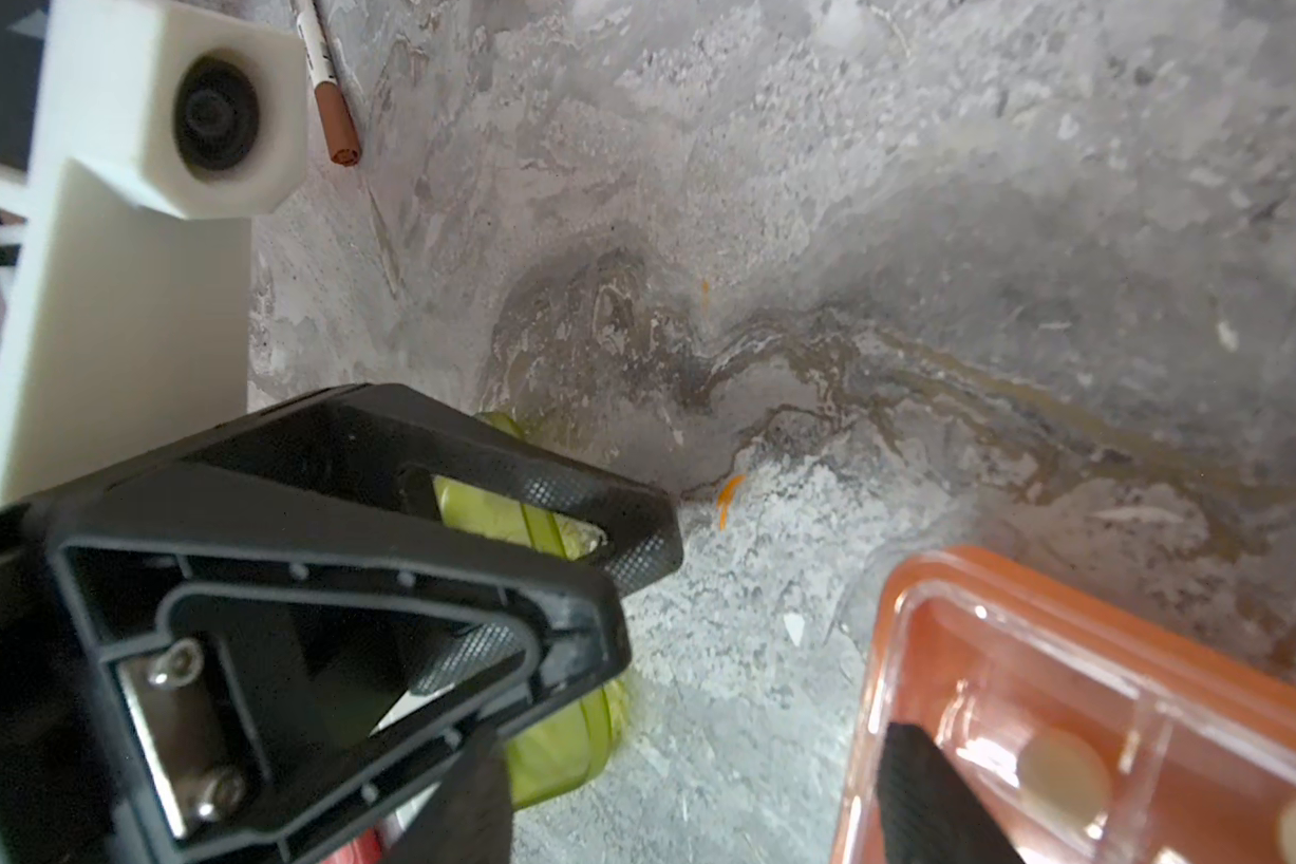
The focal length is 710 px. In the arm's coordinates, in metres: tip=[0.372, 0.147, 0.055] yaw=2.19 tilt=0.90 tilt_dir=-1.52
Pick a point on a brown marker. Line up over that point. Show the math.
Brown marker: pixel (340, 136)
Spot straight below the gripper: (889, 673)
Offset right in the image ≈ -0.262 m
Offset up in the image ≈ 0.135 m
Image right, in the arm's axes = (cos(yaw), sin(yaw)) = (cos(2.19), sin(2.19)) = (-0.580, 0.814)
Image up, in the arm's axes = (-sin(yaw), cos(yaw)) = (-0.814, -0.580)
Move = offset right × image right + offset up × image up = -0.262 × (-0.580, 0.814) + 0.135 × (-0.814, -0.580) = (0.042, -0.292) m
Goal = tip + move = (0.372, 0.147) + (0.042, -0.292) = (0.414, -0.145) m
Distance to move = √(0.042² + (-0.292)²) = 0.295 m
Lined up before moving (within 0.02 m)? 0.295 ≥ 0.02, so no
